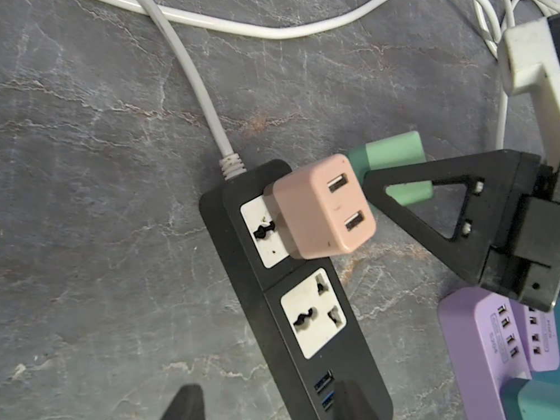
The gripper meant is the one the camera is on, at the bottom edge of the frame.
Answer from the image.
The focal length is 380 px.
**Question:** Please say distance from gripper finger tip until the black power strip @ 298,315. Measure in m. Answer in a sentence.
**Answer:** Distance from the claw tips to the black power strip @ 298,315 is estimated at 0.116 m.

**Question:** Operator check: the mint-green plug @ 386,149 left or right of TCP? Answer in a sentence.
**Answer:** To grasp the mint-green plug @ 386,149, the jaws have to slide right.

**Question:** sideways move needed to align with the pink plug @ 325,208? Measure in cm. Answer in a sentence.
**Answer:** The lateral move that lines the hand up with the pink plug @ 325,208 is 3.0 cm to the right.

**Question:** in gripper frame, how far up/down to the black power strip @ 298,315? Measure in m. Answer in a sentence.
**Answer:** In the gripper's frame, the vertical correction needed to align with the black power strip @ 298,315 is 0.063 m down.

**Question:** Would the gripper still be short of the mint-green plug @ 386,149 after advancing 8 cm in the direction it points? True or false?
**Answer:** true

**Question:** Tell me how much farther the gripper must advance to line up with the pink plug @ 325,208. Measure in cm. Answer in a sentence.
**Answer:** The gripper's remaining advance to be level with the pink plug @ 325,208 is 8.4 cm.

